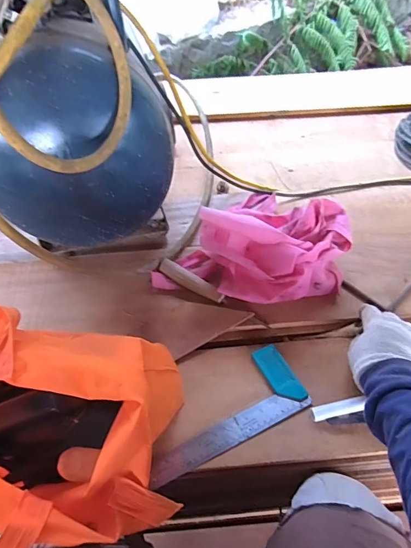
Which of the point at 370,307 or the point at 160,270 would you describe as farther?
the point at 160,270

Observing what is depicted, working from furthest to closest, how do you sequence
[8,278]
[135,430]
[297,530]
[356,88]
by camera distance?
[356,88] > [8,278] > [297,530] > [135,430]

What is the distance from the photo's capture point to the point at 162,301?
69.3 centimetres

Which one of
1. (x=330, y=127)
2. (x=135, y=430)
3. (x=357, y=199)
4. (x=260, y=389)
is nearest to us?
(x=135, y=430)

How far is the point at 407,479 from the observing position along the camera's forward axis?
15.39 inches

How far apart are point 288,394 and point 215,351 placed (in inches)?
5.18

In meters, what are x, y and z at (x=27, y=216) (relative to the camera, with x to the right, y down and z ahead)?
(-0.268, -0.084, 0.627)

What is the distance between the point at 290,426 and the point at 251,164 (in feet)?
2.220

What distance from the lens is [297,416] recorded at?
0.566 meters

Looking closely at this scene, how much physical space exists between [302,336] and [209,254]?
215 millimetres

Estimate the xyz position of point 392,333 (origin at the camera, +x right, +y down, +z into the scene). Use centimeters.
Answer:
(25.8, 8.3, 54.8)

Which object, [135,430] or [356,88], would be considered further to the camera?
[356,88]

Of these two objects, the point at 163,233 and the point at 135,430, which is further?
the point at 163,233

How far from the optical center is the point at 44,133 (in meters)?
0.557

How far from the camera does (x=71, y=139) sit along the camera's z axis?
1.879 ft

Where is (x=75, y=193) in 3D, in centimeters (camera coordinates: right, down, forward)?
(-18.6, -11.3, 60.0)

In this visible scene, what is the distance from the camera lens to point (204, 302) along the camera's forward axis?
68.8 centimetres

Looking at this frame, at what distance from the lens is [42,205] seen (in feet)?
2.021

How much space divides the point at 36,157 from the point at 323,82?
47.77 inches

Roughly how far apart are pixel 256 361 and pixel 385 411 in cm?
20.9

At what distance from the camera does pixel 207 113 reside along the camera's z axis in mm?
1163

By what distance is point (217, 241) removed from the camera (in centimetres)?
65.6

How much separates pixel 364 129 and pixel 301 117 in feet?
0.588
